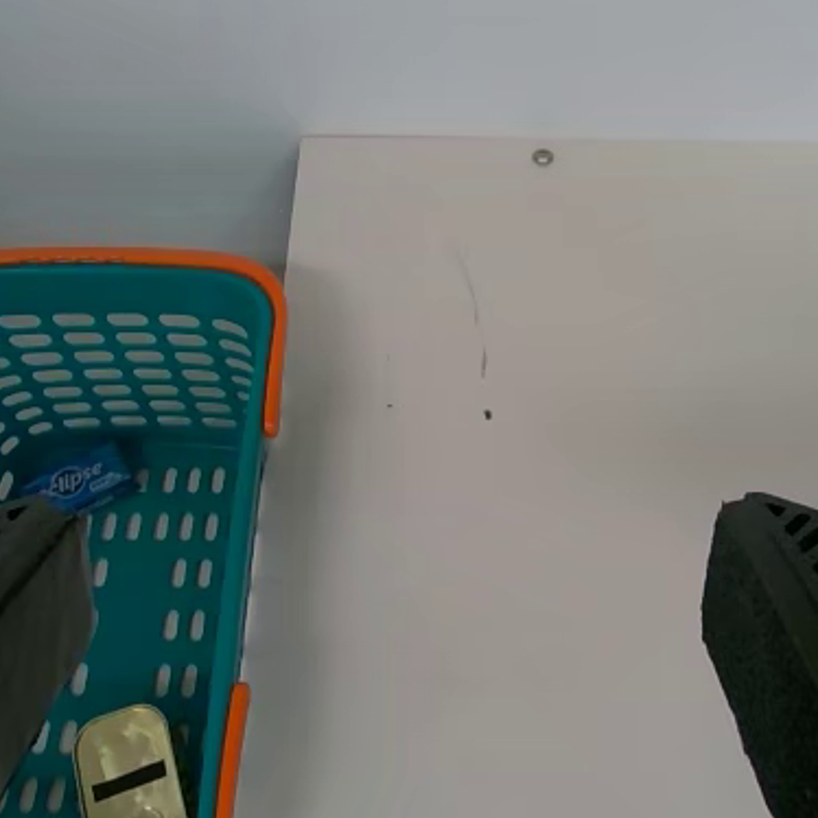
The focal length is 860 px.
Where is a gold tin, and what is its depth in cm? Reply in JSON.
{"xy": [136, 799], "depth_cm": 48.6}
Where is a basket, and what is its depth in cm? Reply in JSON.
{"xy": [173, 589], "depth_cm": 59.4}
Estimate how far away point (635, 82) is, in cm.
58.3
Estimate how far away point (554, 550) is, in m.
0.47
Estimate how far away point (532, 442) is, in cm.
49.7
